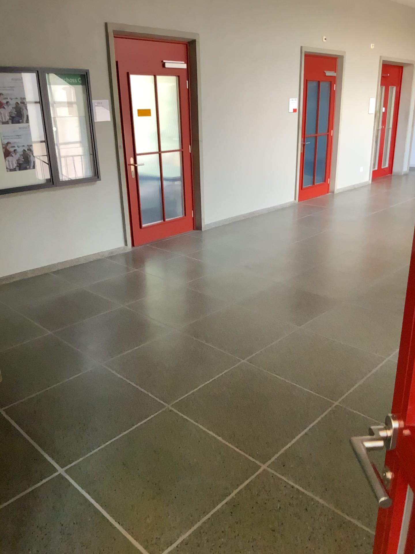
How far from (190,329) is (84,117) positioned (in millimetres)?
2689

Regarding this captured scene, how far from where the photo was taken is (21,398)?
2.72m

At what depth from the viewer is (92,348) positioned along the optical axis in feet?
10.8

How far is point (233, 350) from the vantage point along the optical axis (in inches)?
127

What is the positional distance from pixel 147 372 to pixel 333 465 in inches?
51.0

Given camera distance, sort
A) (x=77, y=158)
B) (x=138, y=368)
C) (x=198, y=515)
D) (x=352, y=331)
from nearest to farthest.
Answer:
(x=198, y=515), (x=138, y=368), (x=352, y=331), (x=77, y=158)

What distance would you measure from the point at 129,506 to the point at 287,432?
0.87 metres

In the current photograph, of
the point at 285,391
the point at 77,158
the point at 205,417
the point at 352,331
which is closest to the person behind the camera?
the point at 205,417

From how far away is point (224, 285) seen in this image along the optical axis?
4.38 meters

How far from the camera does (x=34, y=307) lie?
13.1ft

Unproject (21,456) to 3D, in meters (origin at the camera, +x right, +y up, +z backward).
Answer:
(-0.91, -0.91, -2.26)

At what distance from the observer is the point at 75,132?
480cm

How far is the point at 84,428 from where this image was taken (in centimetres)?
245

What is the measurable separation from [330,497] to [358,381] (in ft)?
3.12

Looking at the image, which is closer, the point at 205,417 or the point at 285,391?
the point at 205,417

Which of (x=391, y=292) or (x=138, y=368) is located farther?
(x=391, y=292)

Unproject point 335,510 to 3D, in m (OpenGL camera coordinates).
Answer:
(0.54, -1.00, -1.92)

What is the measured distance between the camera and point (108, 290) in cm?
433

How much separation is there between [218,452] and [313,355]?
114 cm

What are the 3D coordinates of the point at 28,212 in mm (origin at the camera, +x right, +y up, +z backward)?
(-1813, 597, -4672)

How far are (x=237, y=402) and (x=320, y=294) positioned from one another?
1.79 meters

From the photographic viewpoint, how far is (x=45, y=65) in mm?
4445
